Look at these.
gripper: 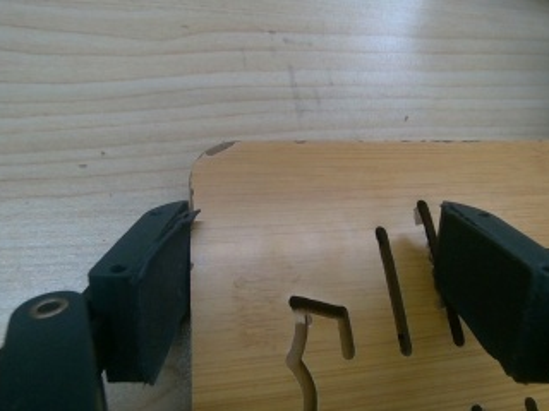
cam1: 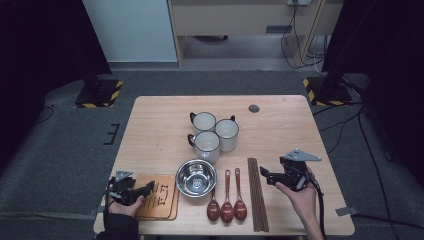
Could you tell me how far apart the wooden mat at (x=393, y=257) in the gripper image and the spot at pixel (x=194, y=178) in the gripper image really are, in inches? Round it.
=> 2 in
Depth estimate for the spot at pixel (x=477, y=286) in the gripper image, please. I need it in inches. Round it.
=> 3 in
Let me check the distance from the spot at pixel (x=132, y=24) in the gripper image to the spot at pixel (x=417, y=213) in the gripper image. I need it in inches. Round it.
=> 5 in
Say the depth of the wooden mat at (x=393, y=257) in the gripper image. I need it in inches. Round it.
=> 4 in
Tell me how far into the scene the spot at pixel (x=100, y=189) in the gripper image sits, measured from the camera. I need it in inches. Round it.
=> 5 in
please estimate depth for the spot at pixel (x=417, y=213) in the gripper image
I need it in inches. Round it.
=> 4 in
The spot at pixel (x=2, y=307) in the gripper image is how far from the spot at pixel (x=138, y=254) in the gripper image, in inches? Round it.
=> 2 in
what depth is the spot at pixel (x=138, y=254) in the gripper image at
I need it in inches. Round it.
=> 3 in
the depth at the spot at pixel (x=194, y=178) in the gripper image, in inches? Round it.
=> 4 in
